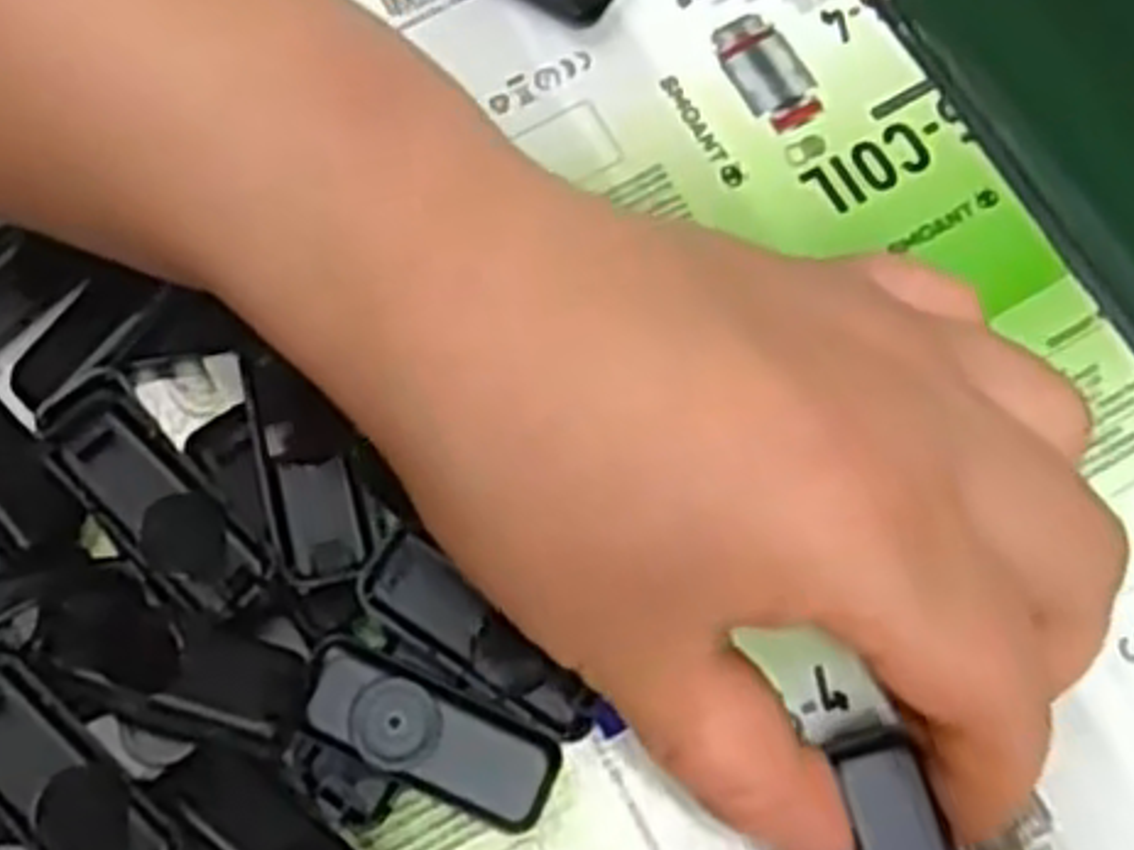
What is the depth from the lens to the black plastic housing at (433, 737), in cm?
24.6
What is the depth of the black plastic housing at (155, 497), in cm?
26.0
